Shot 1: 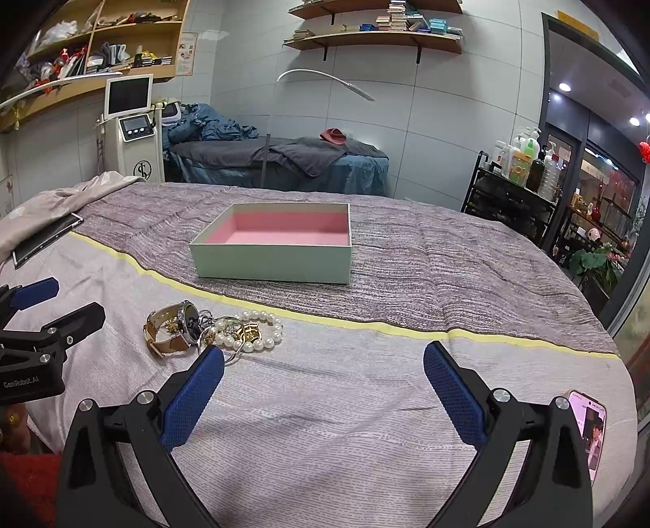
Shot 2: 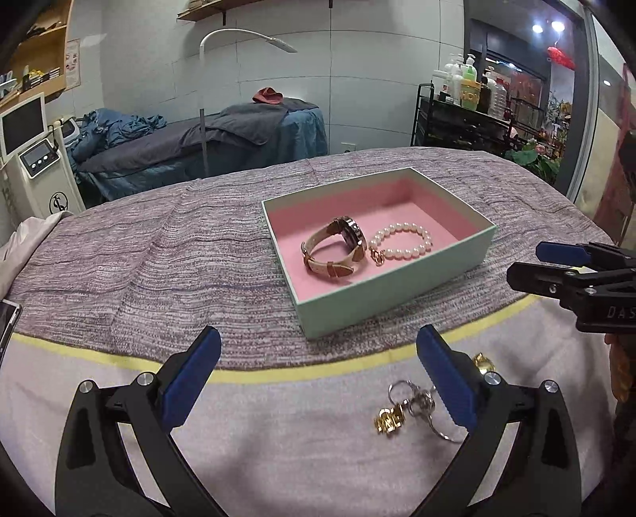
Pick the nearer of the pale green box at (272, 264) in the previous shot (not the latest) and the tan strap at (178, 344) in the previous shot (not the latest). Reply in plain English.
Of the pale green box at (272, 264) in the previous shot (not the latest) and the tan strap at (178, 344) in the previous shot (not the latest), the one in front from the camera's view is the tan strap.

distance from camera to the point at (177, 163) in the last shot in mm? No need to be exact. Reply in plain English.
The distance from the camera to the point at (177, 163) in the last shot is 818 mm.

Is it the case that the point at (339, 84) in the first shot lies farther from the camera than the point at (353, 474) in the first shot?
yes

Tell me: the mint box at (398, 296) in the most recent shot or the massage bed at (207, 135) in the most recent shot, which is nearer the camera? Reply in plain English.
Weighing the mint box at (398, 296) in the most recent shot against the massage bed at (207, 135) in the most recent shot for camera distance, the nearer is the mint box.

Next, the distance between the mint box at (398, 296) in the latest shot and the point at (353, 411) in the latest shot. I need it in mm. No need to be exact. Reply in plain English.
Taking depth into account, the mint box at (398, 296) in the latest shot and the point at (353, 411) in the latest shot are 95 mm apart.

